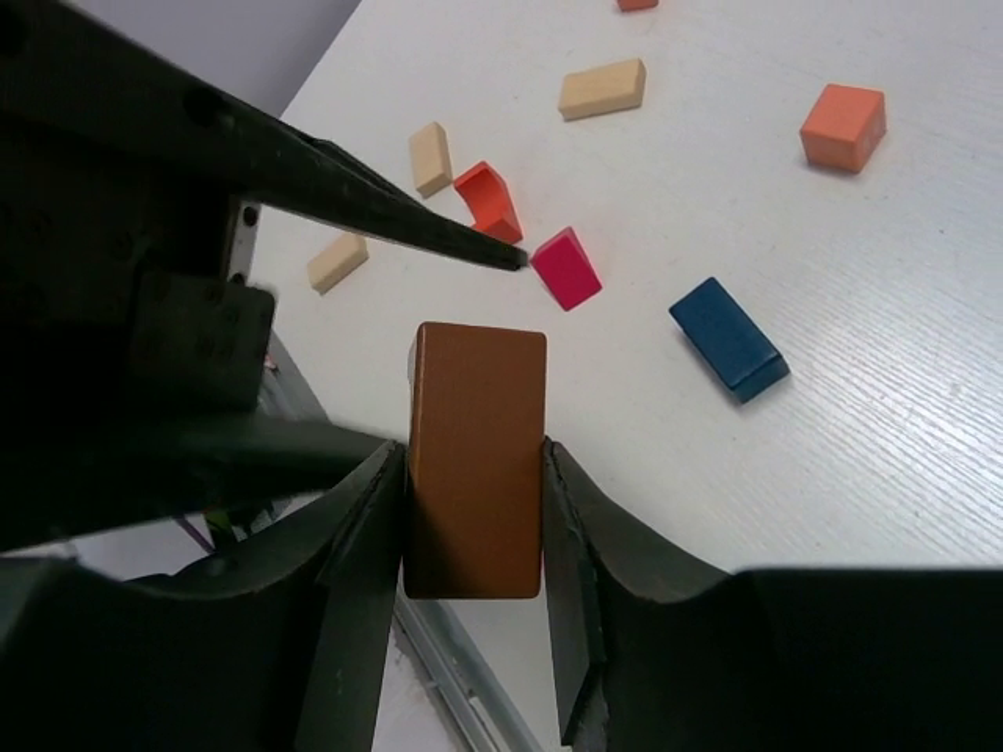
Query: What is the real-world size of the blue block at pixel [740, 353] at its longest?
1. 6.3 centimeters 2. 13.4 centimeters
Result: 1
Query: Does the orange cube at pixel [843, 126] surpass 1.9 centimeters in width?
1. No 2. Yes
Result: 2
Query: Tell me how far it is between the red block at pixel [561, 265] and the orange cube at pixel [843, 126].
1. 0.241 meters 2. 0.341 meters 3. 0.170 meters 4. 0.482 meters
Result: 3
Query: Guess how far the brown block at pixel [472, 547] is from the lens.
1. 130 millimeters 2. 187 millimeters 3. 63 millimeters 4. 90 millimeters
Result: 1
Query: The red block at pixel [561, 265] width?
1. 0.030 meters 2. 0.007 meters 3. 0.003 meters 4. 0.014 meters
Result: 1
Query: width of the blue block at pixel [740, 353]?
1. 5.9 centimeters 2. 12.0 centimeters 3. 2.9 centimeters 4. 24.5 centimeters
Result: 3
